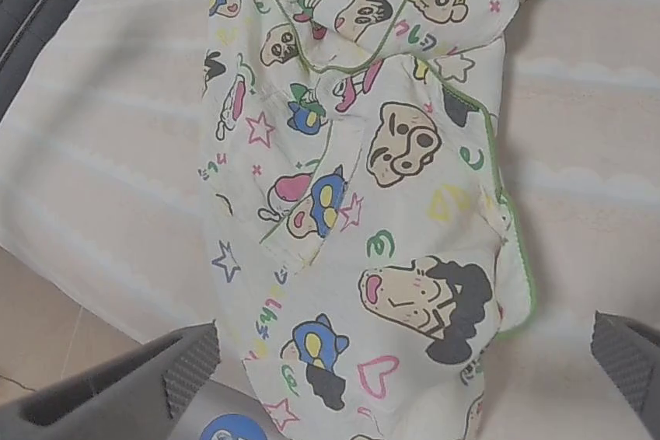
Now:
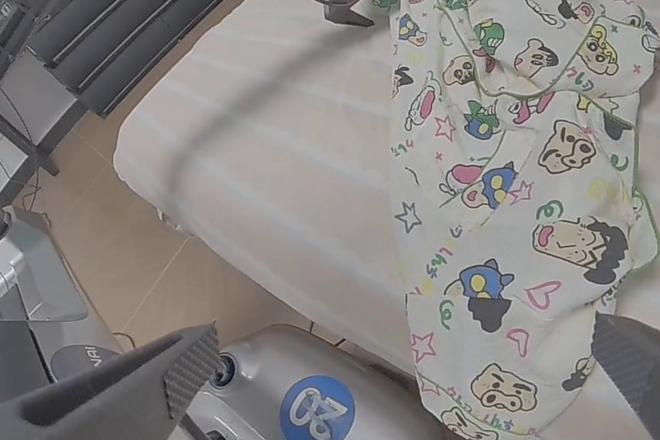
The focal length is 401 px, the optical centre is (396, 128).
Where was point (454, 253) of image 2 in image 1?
[283, 306]
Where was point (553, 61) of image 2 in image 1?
[385, 13]
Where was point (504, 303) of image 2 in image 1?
[338, 381]
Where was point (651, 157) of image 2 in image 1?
[531, 124]
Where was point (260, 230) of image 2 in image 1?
[100, 286]
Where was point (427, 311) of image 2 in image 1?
[270, 376]
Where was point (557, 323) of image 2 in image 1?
[405, 410]
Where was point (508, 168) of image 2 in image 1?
[338, 175]
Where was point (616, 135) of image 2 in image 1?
[460, 120]
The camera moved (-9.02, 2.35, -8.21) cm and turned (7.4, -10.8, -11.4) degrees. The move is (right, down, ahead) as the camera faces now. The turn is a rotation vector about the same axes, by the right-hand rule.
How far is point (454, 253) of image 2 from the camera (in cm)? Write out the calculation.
Match in image 1: (283, 306)
Lens distortion: too large to triangulate
Depth: about 29.3 cm
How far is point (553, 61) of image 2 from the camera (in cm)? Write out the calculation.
Match in image 1: (385, 13)
Lens distortion: too large to triangulate
Depth: about 34.9 cm
